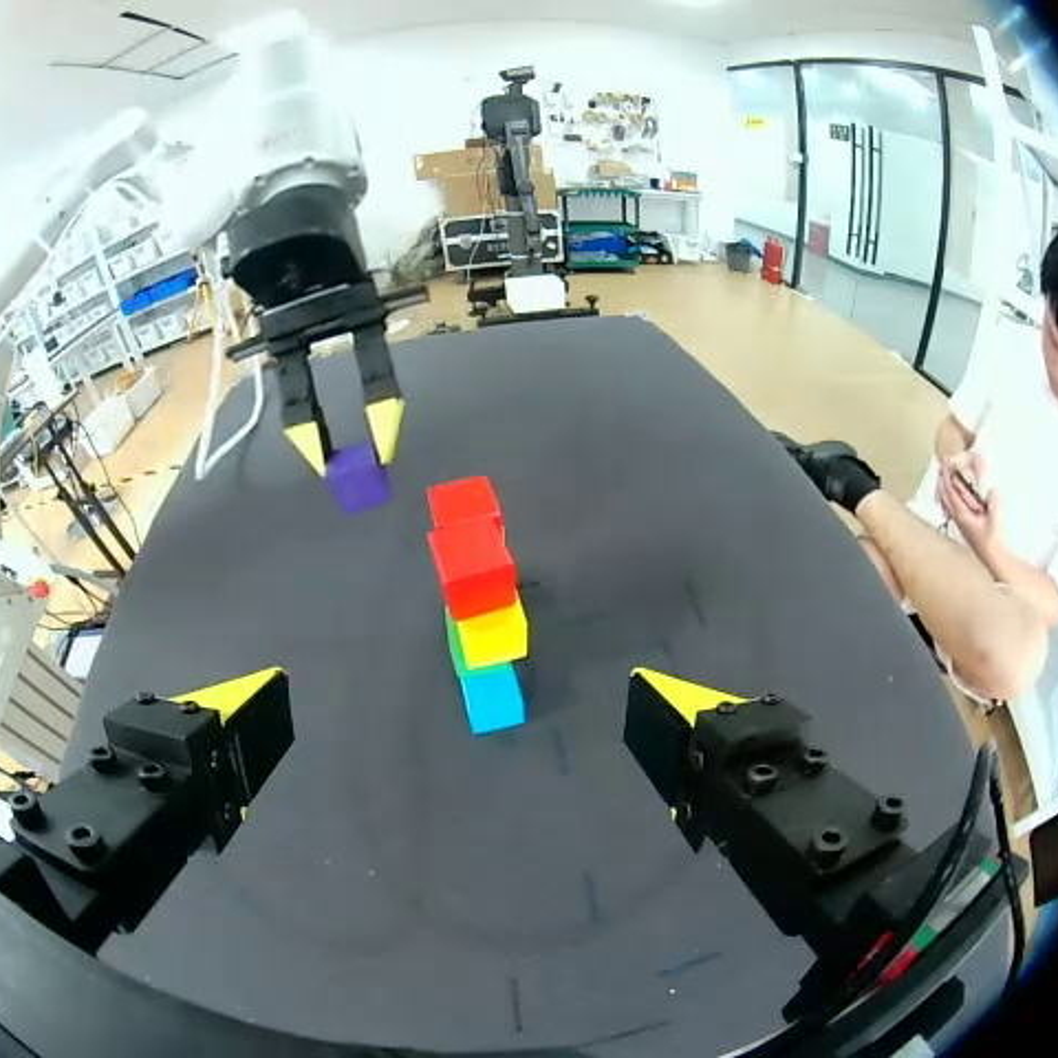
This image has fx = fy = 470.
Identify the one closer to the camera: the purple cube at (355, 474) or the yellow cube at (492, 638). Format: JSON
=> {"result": "yellow cube"}
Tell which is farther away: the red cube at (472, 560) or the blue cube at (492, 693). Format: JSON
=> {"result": "blue cube"}
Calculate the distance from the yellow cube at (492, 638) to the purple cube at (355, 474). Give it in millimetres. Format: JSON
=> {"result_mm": 122}
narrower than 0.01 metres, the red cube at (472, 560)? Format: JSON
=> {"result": false}
